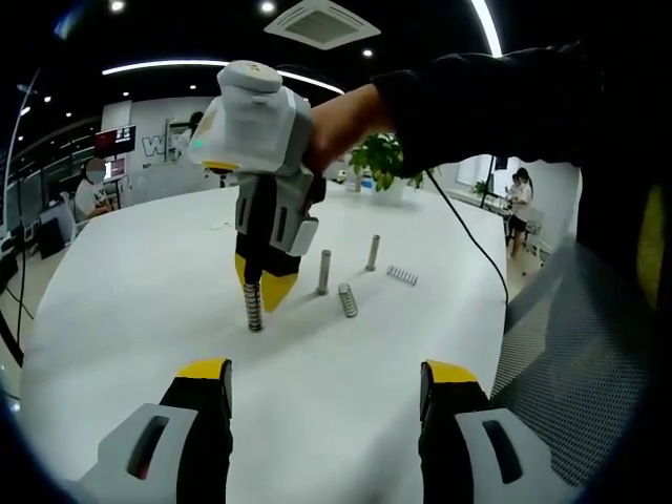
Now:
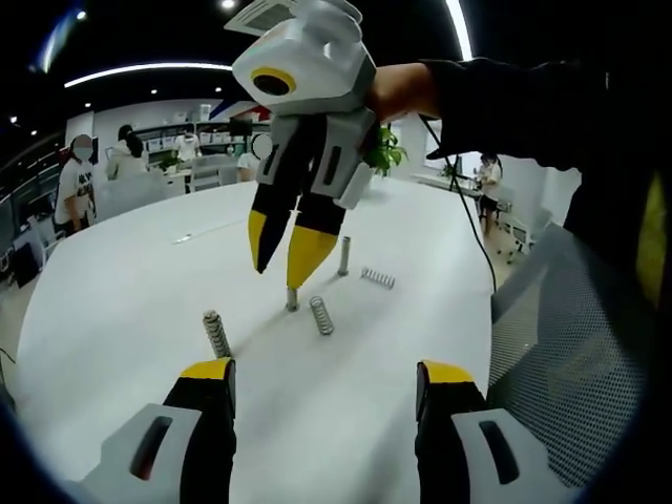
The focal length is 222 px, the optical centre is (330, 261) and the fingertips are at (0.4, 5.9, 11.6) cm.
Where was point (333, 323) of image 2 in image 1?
[358, 309]
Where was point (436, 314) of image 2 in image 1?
[452, 314]
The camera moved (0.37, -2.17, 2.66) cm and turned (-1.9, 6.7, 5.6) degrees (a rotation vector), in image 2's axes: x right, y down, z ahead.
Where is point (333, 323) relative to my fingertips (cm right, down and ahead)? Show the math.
In image 1: (358, 309)
Lens distortion: small
Without the rotation = (358, 309) rotated by (1.9, -6.7, -5.6) degrees = (336, 299)
Parallax in y = 299 - 323 = -24 px
Pixels from centre = 299 - 261 = 38 px
Depth = (focal length * move down - pixels from centre * move ahead) / parallax = (222 * (-2.17) - 38 * 2.66) / (-24) = (-481.74 - 101.08) / (-24) = -582.82 / (-24) = 24.3 cm
Right of the camera: about 0.3 cm
Down from the camera: about 7.0 cm
Offset = (right, down, depth) - fingertips = (0.3, 7.0, 24.3) - (0.4, 5.9, 11.6) = (-0.1, 1.1, 12.7) cm
Would the fingertips close on that exact spot? no
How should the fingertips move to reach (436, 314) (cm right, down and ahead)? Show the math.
In image 1: (452, 314)
Lens distortion: noticeable, but triangulation still works here
Without the rotation = (452, 314) rotated by (1.9, -6.7, -5.6) degrees = (423, 293)
Parallax in y = 293 - 314 = -21 px
Pixels from centre = 293 - 261 = 32 px
Depth = (focal length * move down - pixels from centre * move ahead) / parallax = (222 * (-2.17) - 32 * 2.66) / (-21) = (-481.74 - 85.12) / (-21) = -566.86 / (-21) = 27.0 cm
Right of the camera: about 14.2 cm
Down from the camera: about 7.2 cm
Offset = (right, down, depth) - fingertips = (14.2, 7.2, 27.0) - (0.4, 5.9, 11.6) = (13.8, 1.3, 15.4) cm
Would the fingertips close on that exact spot? no
